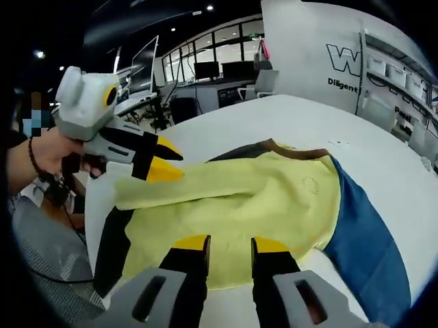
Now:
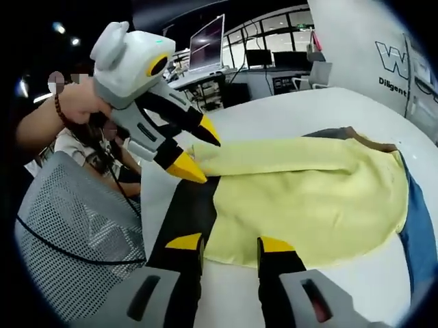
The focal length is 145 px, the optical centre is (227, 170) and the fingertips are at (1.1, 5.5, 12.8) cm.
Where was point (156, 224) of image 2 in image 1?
[94, 253]
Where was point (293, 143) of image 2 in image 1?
[198, 169]
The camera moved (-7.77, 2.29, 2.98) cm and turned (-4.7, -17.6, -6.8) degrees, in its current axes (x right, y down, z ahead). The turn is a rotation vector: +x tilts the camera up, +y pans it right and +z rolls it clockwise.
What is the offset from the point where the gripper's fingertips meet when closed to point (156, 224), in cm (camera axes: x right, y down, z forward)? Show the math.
Match in image 1: (94, 253)
Lens distortion: too large to triangulate
Depth ≈ 16.2 cm
Right of the camera ≈ -9.2 cm
Down from the camera ≈ 7.0 cm
From the fingertips = (right, down, depth) − fingertips = (-9.2, 7.0, 16.2) − (1.1, 5.5, 12.8) = (-10.3, 1.5, 3.4) cm
Would closing now pinch that exact spot? no
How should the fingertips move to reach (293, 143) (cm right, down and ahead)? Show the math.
Match in image 1: (198, 169)
Lens distortion: too large to triangulate
Depth ≈ 21.5 cm
Right of the camera ≈ 10.7 cm
Down from the camera ≈ -4.5 cm
From the fingertips = (right, down, depth) − fingertips = (10.7, -4.5, 21.5) − (1.1, 5.5, 12.8) = (9.6, -10.0, 8.7) cm
Would closing now pinch that exact spot? no
